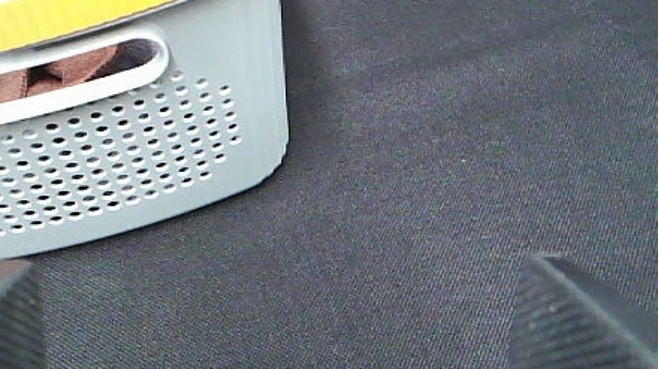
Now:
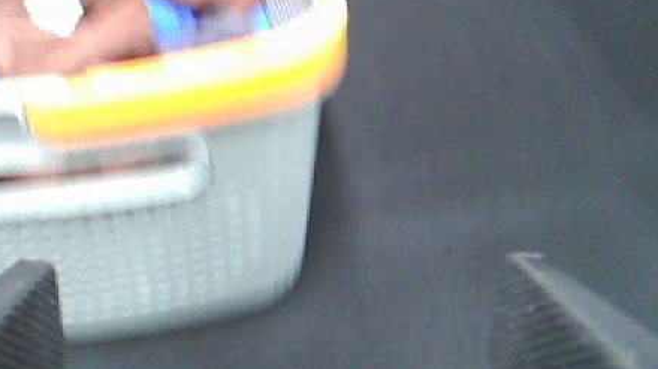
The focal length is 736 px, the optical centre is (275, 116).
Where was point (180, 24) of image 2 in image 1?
out of view
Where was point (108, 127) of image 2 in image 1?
[46, 22]
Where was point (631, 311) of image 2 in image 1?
[629, 150]
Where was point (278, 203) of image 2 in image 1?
[250, 89]
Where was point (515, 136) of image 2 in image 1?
out of view
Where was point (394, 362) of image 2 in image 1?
[392, 233]
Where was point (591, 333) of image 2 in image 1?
on the gripper
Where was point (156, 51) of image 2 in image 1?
out of view
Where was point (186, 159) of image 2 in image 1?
[141, 51]
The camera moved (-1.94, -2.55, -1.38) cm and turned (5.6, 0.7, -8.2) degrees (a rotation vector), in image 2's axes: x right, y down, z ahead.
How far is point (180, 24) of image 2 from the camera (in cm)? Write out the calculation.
Same point in image 1: out of view, so can't triangulate
Depth by eye ≈ 55.6 cm
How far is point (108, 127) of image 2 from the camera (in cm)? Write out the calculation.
Same point in image 1: (46, 22)
Lens distortion: small
Corrected for the turn = (46, 22) rotated by (-5.6, -0.7, 8.2) degrees = (49, 62)
Disparity in y = 62 − 127 = -65 px
Pixels from centre = 62 − 116 = -54 px
Depth = (focal length × move down − pixels from centre × move ahead) / disparity = (736 × (-2.55) − (-54) × (-1.38)) / (-65) = (-1876.8 − 74.52) / (-65) = -1951.32 / (-65) = 30.0 cm
